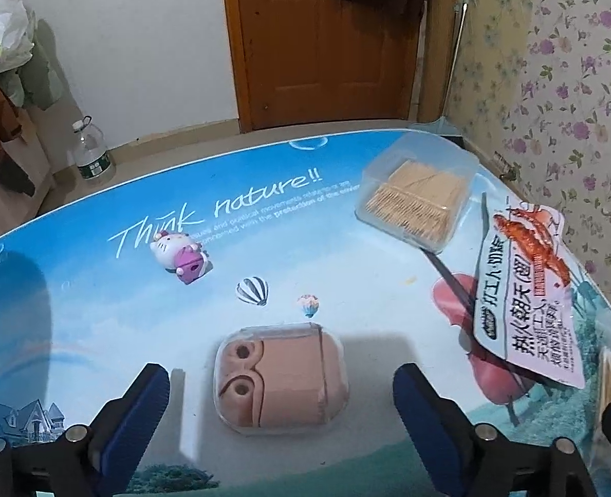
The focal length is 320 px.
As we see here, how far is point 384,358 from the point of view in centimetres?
13.2

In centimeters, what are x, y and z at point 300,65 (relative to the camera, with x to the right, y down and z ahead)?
(-0.8, -85.8, 129.8)

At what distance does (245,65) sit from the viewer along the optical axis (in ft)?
4.049

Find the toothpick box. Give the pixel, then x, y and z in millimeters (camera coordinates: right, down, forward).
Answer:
[416,194], at (75, -37, 203)

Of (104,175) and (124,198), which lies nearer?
(124,198)

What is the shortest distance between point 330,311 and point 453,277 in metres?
0.076

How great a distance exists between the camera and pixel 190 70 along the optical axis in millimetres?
1182

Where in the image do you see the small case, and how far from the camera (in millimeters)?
(282, 377), 98 millimeters

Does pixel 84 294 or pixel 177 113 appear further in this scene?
pixel 177 113

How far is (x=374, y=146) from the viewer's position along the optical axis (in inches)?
10.57

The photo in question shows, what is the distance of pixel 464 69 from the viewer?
3.849ft

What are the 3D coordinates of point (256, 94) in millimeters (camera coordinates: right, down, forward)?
(-216, -729, 1356)

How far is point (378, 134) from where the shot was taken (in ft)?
0.947

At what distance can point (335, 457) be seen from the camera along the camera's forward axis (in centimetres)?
10.1

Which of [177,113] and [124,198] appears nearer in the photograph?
[124,198]

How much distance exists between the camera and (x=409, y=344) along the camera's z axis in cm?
13.7

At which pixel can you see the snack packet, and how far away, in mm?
[534, 292], 148 mm

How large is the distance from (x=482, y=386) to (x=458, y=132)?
1.453 m

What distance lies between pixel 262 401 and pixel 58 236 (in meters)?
0.215

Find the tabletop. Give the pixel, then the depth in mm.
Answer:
[87,292], 156 mm

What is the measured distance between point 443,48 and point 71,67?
166.7cm
